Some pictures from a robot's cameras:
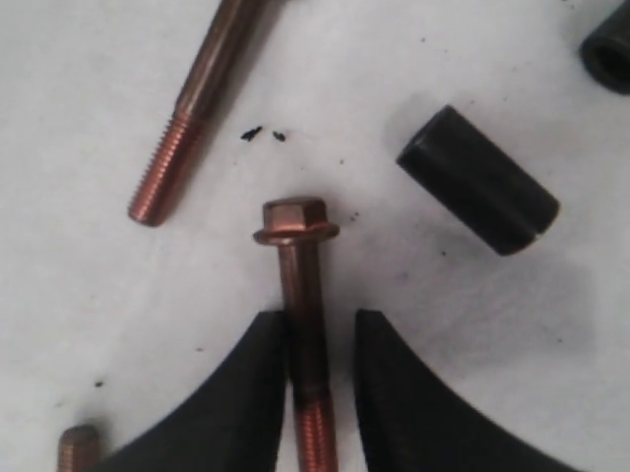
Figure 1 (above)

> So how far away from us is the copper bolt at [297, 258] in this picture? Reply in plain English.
The copper bolt at [297, 258] lies at roughly 11.3 centimetres from the camera.
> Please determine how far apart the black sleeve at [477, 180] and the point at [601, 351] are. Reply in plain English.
The straight-line distance between the black sleeve at [477, 180] and the point at [601, 351] is 5.8 centimetres.
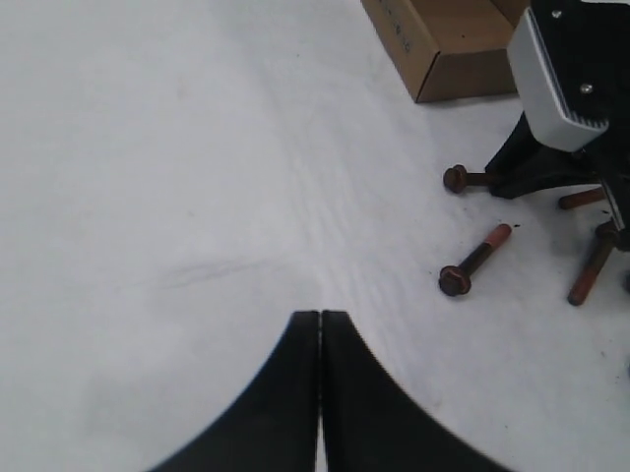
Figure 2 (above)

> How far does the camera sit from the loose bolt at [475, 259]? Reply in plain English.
In this image, the depth of the loose bolt at [475, 259] is roughly 30.9 centimetres.
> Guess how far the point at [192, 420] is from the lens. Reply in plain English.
From where the picture was taken, the point at [192, 420] is about 24.1 centimetres away.
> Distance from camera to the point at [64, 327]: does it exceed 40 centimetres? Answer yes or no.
No.
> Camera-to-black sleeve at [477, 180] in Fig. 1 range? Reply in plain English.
The black sleeve at [477, 180] in Fig. 1 is at a depth of 10.8 centimetres.
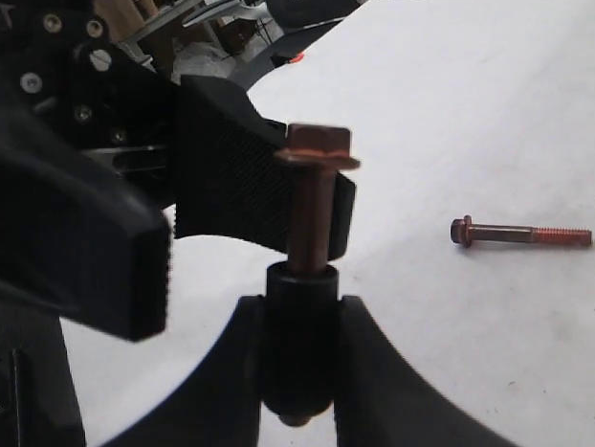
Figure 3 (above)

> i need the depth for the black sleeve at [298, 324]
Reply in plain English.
The black sleeve at [298, 324] appears at a camera distance of 10.4 centimetres.
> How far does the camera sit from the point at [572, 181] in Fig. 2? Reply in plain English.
The point at [572, 181] in Fig. 2 appears at a camera distance of 30.5 centimetres.
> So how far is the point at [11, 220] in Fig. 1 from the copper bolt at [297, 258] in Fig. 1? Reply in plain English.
distance from the point at [11, 220] in Fig. 1 to the copper bolt at [297, 258] in Fig. 1 is roughly 7.6 centimetres
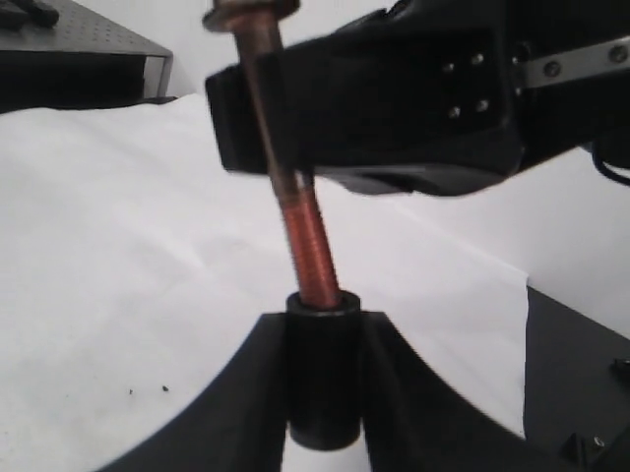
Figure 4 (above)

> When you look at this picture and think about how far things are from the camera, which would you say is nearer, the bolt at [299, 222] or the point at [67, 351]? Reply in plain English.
Between the bolt at [299, 222] and the point at [67, 351], the one that comes first in depth is the bolt at [299, 222].
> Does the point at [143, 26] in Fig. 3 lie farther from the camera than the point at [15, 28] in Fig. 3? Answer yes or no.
Yes.
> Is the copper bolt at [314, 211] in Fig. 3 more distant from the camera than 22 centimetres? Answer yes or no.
No.
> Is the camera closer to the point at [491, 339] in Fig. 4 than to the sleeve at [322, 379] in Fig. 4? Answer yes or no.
No.
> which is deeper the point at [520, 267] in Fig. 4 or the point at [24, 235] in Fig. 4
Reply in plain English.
Of the pair the point at [520, 267] in Fig. 4 and the point at [24, 235] in Fig. 4, the one farther out is the point at [520, 267] in Fig. 4.
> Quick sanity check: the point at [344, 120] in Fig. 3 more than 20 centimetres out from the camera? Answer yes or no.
Yes.
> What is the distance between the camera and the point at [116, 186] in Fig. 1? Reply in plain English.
The point at [116, 186] in Fig. 1 appears at a camera distance of 12.5 centimetres.
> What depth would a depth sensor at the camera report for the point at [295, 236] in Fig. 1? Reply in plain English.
The camera's distance to the point at [295, 236] in Fig. 1 comes out to 11.0 centimetres.
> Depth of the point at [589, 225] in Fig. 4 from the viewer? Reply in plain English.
The estimated depth of the point at [589, 225] in Fig. 4 from the camera is 62.2 centimetres.
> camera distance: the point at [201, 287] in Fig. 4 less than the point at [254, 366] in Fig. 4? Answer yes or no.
No.
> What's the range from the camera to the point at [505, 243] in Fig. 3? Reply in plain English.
The distance between the lens and the point at [505, 243] in Fig. 3 is 28.0 centimetres.
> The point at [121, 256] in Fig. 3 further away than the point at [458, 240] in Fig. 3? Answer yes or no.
No.
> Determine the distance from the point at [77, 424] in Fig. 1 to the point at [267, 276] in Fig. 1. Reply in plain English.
Between the point at [77, 424] in Fig. 1 and the point at [267, 276] in Fig. 1, the distance is 6.4 centimetres.
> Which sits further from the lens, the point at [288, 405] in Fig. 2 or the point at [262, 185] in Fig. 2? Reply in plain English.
Depth comparison of the point at [262, 185] in Fig. 2 and the point at [288, 405] in Fig. 2: the farther is the point at [262, 185] in Fig. 2.
